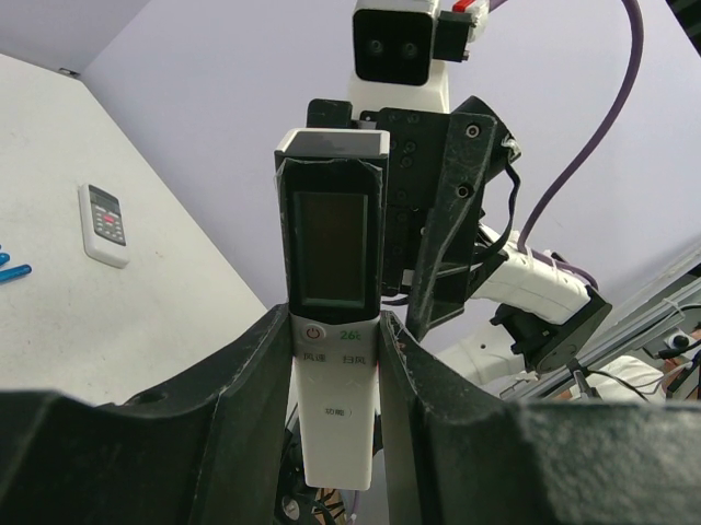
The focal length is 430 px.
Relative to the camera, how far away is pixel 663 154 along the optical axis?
0.786 metres

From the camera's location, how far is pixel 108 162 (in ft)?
2.280

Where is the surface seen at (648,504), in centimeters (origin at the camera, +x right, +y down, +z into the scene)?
(2.2, 1.8, 3.2)

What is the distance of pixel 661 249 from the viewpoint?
2.669ft

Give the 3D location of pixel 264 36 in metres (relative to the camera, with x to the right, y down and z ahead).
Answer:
(-0.153, -0.422, 0.780)

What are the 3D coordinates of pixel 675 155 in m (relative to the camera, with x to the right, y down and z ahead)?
(0.603, -0.206, 0.784)

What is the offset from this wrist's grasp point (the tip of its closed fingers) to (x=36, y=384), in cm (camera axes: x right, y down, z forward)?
(-25.9, 8.2, 21.1)

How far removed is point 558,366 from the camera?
0.530 metres

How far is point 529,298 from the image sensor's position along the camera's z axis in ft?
1.444

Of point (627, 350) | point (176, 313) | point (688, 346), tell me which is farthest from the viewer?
point (627, 350)

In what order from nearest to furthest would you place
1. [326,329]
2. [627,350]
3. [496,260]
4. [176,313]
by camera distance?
1. [326,329]
2. [496,260]
3. [176,313]
4. [627,350]

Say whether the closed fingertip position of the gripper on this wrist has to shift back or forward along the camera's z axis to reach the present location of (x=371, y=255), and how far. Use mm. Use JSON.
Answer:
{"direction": "back", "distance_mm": 28}

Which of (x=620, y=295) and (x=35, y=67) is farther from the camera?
(x=620, y=295)

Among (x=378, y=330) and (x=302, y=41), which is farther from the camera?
(x=302, y=41)

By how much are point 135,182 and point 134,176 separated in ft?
0.047

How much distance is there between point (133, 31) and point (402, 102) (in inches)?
31.58

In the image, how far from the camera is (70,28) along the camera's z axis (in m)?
0.727

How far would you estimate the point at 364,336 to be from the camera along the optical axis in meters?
0.133

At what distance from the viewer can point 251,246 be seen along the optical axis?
2.770 feet

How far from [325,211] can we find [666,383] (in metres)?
0.694

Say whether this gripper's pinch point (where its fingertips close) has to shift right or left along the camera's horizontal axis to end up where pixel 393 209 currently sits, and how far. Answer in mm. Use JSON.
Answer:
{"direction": "right", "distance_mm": 29}

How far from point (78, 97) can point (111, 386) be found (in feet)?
1.894

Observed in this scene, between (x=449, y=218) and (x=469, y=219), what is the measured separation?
0.098 ft

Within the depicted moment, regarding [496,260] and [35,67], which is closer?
[496,260]

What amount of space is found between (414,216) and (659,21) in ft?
2.775

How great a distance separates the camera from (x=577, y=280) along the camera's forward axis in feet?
1.512

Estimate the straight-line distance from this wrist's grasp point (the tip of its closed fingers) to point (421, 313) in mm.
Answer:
44
